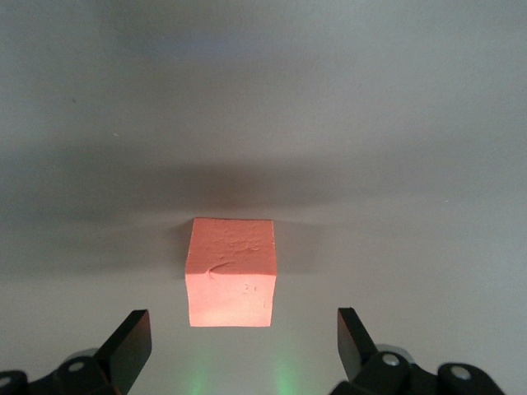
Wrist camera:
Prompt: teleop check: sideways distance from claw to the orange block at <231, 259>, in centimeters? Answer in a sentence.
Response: The sideways correction needed to align the end effector with the orange block at <231, 259> is 1.2 centimeters left.

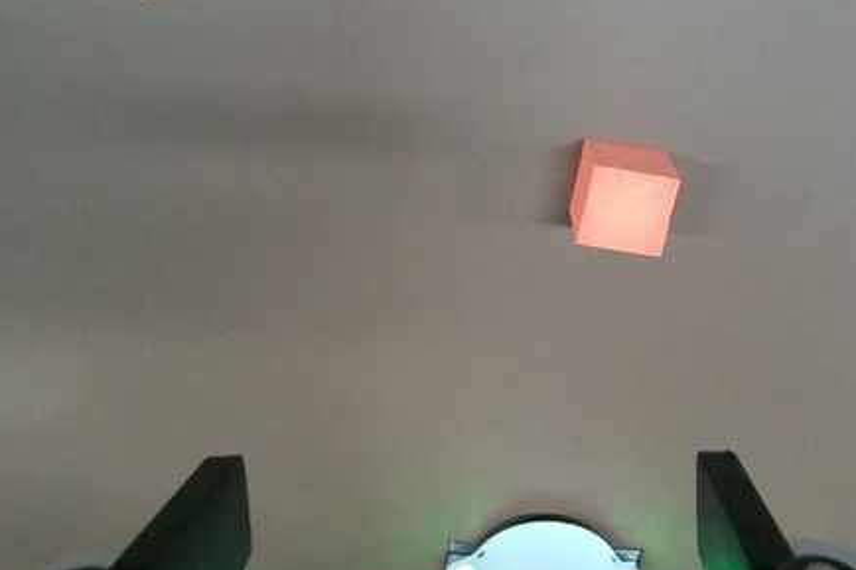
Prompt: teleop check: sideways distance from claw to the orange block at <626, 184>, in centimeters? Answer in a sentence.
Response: The sideways correction needed to align the end effector with the orange block at <626, 184> is 8.4 centimeters right.

